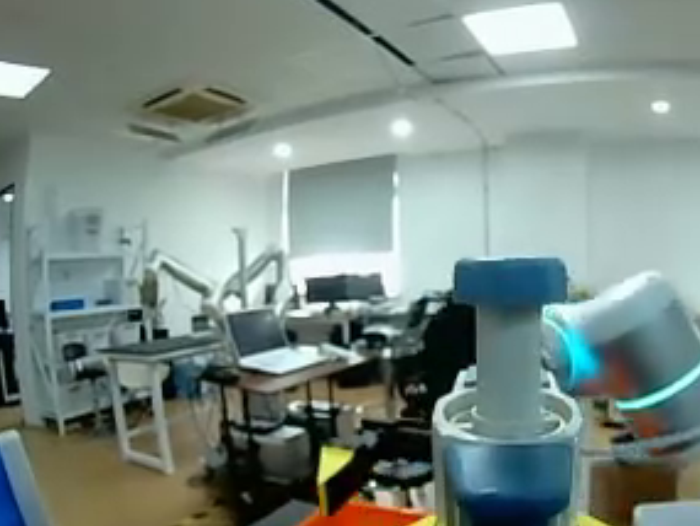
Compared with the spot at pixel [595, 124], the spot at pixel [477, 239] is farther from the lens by 95cm.
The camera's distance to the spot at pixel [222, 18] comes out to 275cm.
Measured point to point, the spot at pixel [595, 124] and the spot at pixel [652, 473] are 368cm apart.
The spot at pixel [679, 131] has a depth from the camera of 429cm.
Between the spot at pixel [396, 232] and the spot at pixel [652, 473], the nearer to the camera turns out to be the spot at pixel [652, 473].
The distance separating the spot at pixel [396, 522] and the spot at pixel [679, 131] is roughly 514cm.
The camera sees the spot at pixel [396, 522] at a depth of 56cm.
